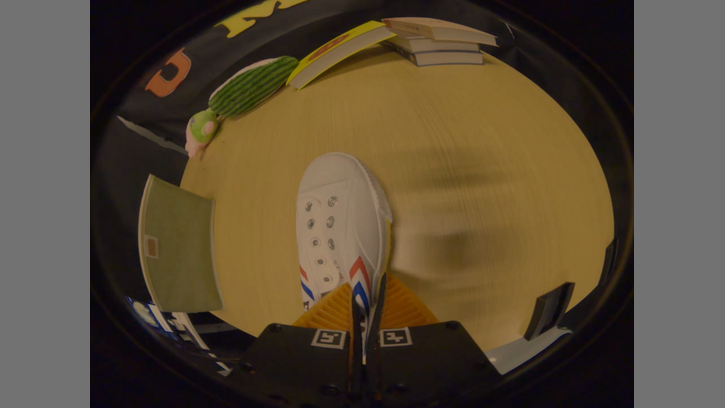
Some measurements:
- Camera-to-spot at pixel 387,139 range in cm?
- Around 21 centimeters.
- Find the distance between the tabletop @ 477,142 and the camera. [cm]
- The tabletop @ 477,142 sits about 18 centimeters away.
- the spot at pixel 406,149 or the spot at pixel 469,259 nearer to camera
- The spot at pixel 469,259 is in front.
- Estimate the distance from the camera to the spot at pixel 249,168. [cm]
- I'd say 29 centimeters.
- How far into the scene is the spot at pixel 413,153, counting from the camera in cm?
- Roughly 20 centimeters.
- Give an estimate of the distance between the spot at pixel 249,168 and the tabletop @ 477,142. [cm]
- Around 37 centimeters, point to point.
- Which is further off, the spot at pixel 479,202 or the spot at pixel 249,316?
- My answer is the spot at pixel 249,316.
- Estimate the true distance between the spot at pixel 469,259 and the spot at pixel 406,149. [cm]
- About 15 centimeters apart.
